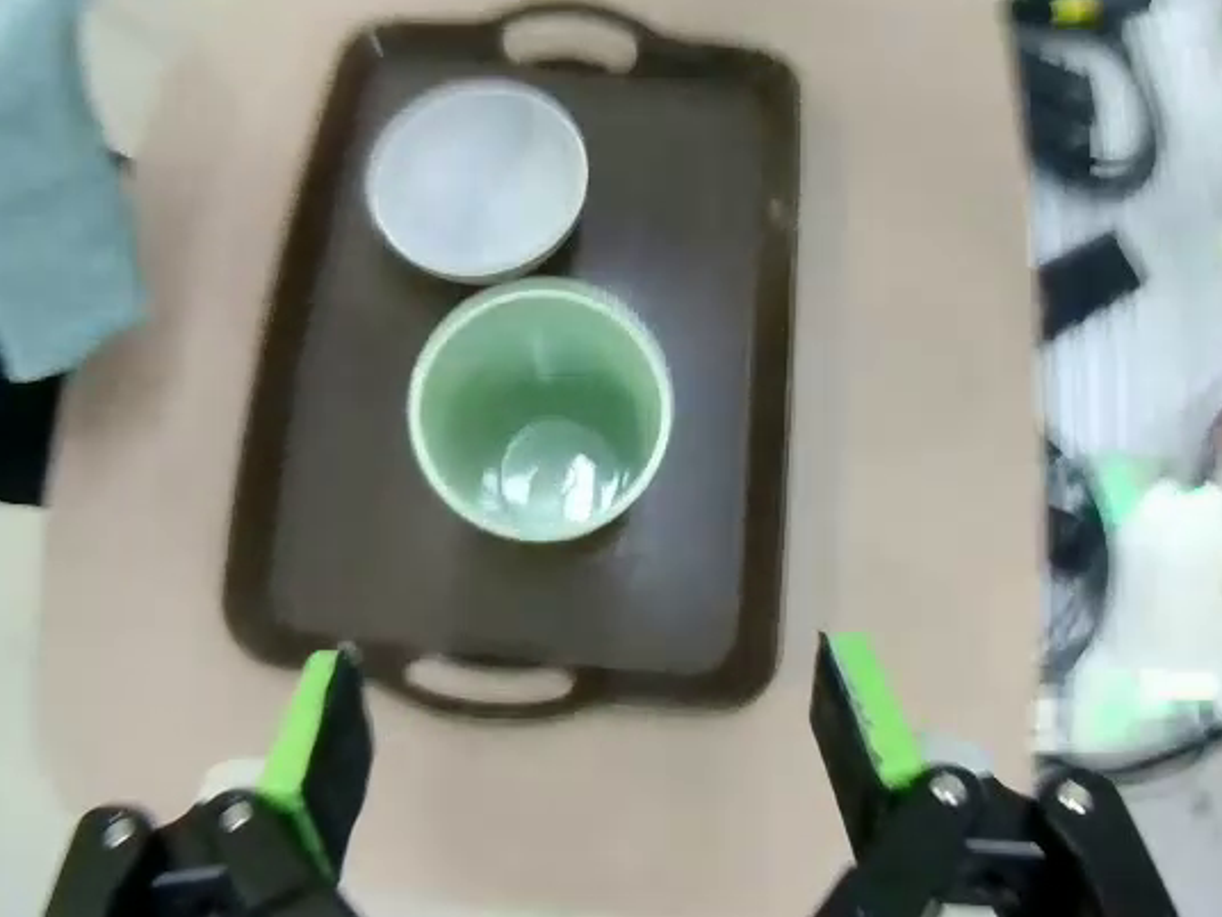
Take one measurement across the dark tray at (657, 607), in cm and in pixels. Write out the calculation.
Physical span ≈ 28.4 cm
Edge pixels: (262, 347), (788, 370)
Apparent span = √((788 − 262)² + (370 − 347)²) = 527 px
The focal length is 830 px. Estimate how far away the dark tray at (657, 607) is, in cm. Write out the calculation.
Depth = focal length × physical span / apparent span = 830 × 28.4 / 527 = 44.7 cm
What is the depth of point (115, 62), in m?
1.48
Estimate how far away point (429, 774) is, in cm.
39.3
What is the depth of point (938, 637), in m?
0.42
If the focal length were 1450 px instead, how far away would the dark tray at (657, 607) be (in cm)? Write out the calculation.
Depth = focal length × physical span / apparent span = 1450 × 28.4 / 527 = 78.1 cm
